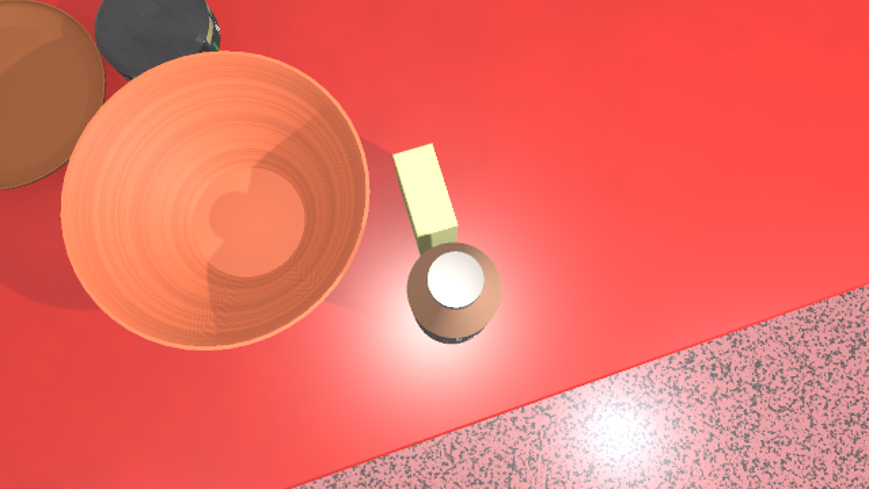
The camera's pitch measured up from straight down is 11°.
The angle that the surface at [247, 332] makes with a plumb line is 31°.
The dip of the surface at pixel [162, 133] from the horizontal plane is 55°.
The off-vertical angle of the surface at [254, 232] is 90°.
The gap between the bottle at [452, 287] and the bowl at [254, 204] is 3.6 cm.
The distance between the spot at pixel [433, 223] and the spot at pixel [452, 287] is 7.6 cm.
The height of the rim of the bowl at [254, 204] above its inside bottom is 7.5 cm.
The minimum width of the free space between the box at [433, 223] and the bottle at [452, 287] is 1.2 cm.
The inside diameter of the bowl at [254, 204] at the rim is 18.8 cm.
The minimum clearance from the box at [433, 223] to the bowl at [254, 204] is 1.9 cm.
